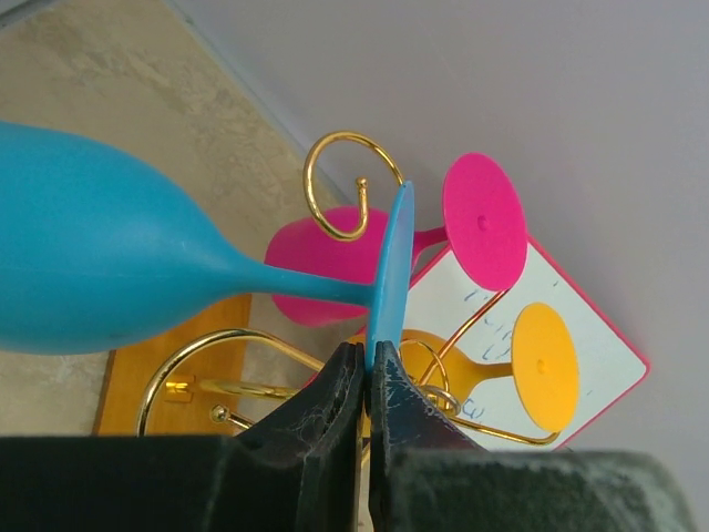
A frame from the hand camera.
Judging by eye, point (421, 196) is 23.9 inches from the camera.
Comparing how far point (578, 265) and point (266, 431) are from the camera, the farther is point (578, 265).
Point (381, 24) sits 18.0 inches from the camera.
Looking at point (515, 339) and point (677, 154), the one further back is point (677, 154).
Point (224, 321) lies at roughly 19.3 inches from the camera.
Measured in 3D, the distance from point (381, 24) to point (578, 265) is 14.1 inches.
